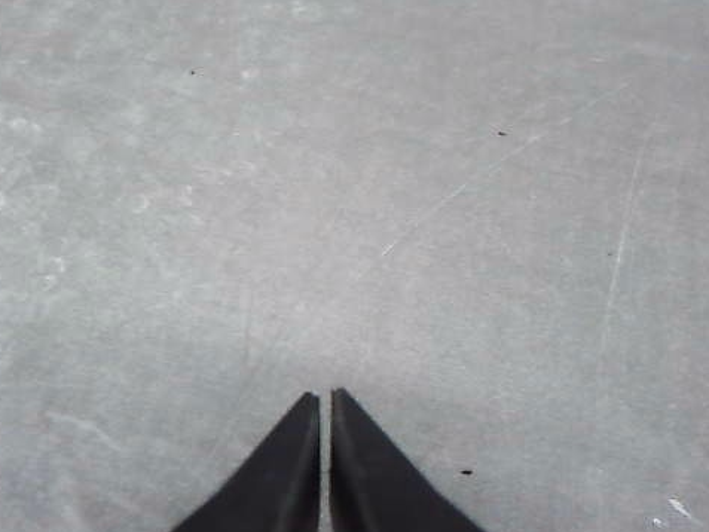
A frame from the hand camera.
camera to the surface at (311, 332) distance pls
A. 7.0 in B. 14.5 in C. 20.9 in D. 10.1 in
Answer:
B. 14.5 in
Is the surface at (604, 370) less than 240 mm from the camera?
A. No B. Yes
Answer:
A. No
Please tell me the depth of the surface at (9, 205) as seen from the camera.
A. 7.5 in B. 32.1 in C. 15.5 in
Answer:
C. 15.5 in
